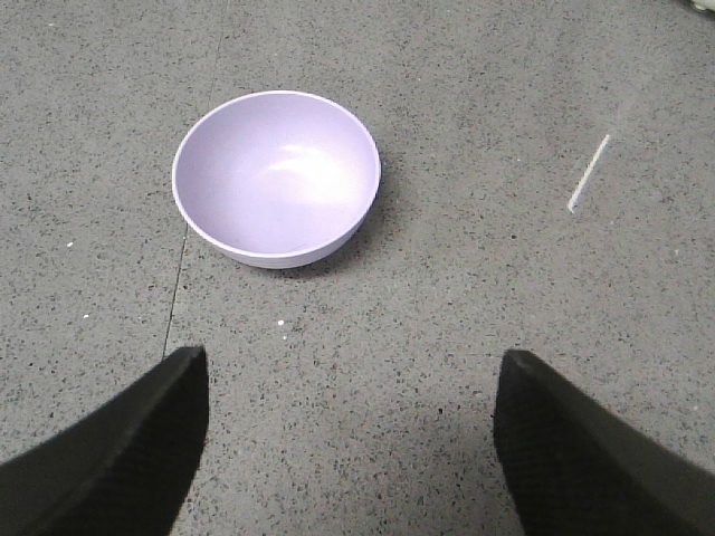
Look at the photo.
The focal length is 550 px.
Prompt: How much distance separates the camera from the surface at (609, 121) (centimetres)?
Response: 46

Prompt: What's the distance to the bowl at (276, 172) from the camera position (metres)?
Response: 0.41

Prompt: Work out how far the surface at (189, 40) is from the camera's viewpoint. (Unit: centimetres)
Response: 49

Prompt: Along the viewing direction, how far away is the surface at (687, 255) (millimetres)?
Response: 394

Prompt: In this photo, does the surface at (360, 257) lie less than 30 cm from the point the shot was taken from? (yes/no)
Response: No

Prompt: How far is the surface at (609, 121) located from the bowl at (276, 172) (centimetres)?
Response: 27

